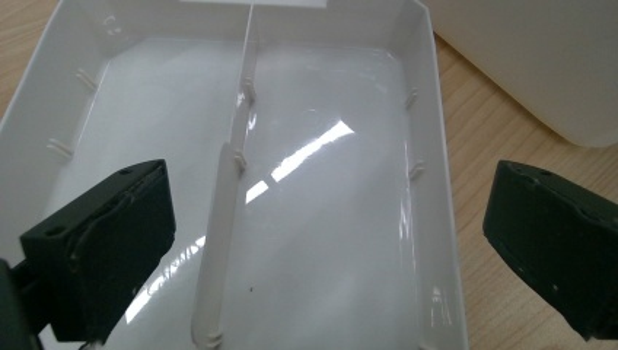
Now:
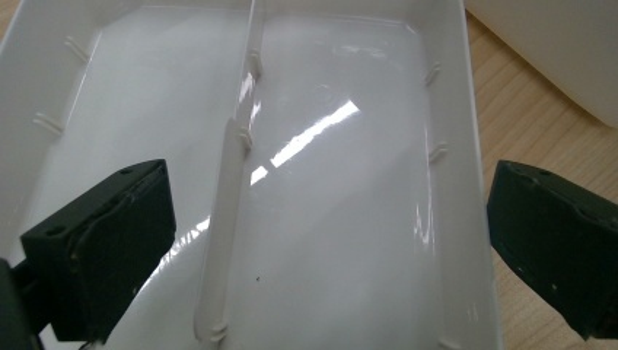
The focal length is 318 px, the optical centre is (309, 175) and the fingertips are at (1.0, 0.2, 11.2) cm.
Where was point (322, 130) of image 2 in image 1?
[311, 151]
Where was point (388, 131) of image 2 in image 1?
[372, 151]
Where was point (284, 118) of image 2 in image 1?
[276, 141]
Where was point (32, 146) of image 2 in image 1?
[45, 169]
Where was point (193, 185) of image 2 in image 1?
[192, 203]
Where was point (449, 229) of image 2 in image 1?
[427, 240]
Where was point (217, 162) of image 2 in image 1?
[214, 182]
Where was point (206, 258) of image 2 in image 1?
[202, 268]
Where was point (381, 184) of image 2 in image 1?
[365, 200]
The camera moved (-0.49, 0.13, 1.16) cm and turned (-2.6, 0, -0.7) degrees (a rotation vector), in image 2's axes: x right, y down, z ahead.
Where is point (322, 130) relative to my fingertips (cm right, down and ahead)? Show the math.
In image 1: (311, 151)
Lens distortion: small
Corrected for the turn = (311, 151) rotated by (2.6, 0, 0.7) degrees = (311, 136)
Parallax in x = 311 - 322 = -11 px
Pixels from centre = 311 - 309 = 2 px
Depth = (focal length · move right - pixels from centre · move ahead) / parallax = (318 · (-0.49) - 2 · 1.16) / (-11) = (-155.82 - 2.32) / (-11) = -158.14 / (-11) = 14.4 cm
Right of the camera = (x - centre x) · depth / focal length = (322 - 309) · 14.4 / 318 = 0.6 cm
Down from the camera = (y - centre y) · depth / focal length = (130 - 175) · 14.4 / 318 = -2.0 cm
Offset = (right, down, depth) - fingertips = (0.6, -2.0, 14.4) - (1.0, 0.2, 11.2) = (-0.4, -2.2, 3.2) cm
Between the fingers? no
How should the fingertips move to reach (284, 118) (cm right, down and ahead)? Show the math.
In image 1: (276, 141)
Lens distortion: small
Corrected for the turn = (276, 141) rotated by (2.6, 0, 0.7) degrees = (276, 126)
Parallax in x = 276 - 284 = -8 px, too small to triangulate
Depth ≈ 14.3 cm
Right of the camera = (x - centre x) · depth / focal length = (284 - 309) · 14.3 / 318 = -1.1 cm
Down from the camera = (y - centre y) · depth / focal length = (118 - 175) · 14.3 / 318 = -2.6 cm
Offset = (right, down, depth) - fingertips = (-1.1, -2.6, 14.3) - (1.0, 0.2, 11.2) = (-2.1, -2.8, 3.1) cm
Between the fingers? no
